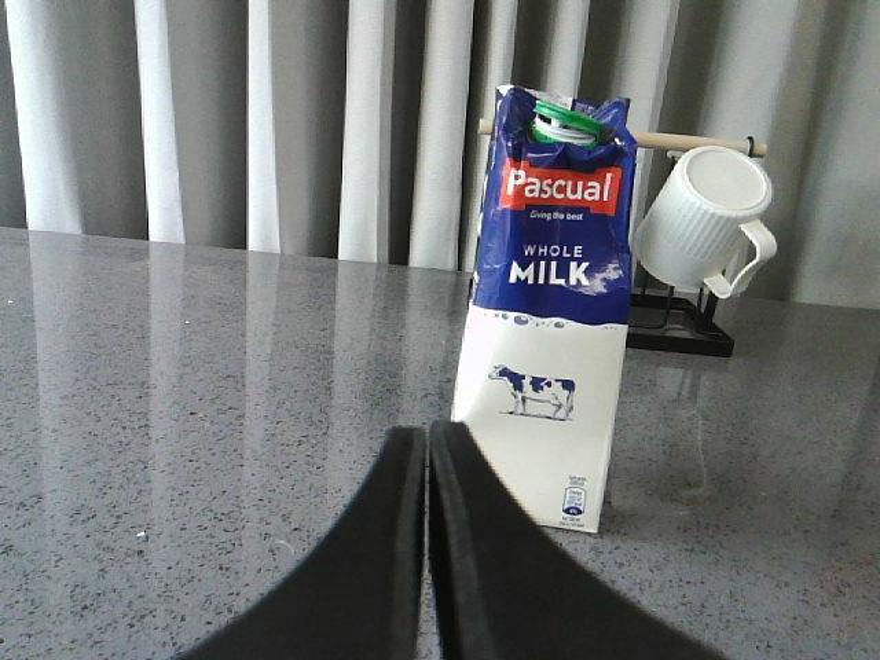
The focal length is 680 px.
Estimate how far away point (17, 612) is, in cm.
25.7
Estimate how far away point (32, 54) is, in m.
0.729
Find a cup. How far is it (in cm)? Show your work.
Position in the image: (710, 202)
Edge pixels: (679, 286), (752, 162)
Apparent span = √((752 − 679)² + (286 − 162)²) = 144 px
Actual span ≈ 11.2 cm
Depth = focal length × actual span ÷ apparent span = 680 × 11.2 ÷ 144 = 52.9 cm
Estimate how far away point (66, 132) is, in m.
0.760
